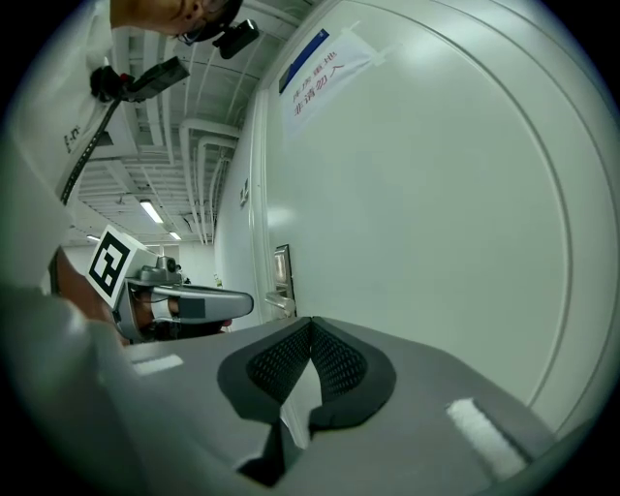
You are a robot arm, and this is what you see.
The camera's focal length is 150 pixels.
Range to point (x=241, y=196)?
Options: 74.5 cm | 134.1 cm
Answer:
74.5 cm
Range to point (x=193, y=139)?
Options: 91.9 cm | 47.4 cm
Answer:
91.9 cm
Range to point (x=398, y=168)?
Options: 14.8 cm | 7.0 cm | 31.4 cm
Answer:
14.8 cm
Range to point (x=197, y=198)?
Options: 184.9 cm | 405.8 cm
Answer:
184.9 cm
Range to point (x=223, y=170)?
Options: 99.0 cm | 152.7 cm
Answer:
152.7 cm
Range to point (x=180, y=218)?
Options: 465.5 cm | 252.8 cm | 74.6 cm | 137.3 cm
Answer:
252.8 cm
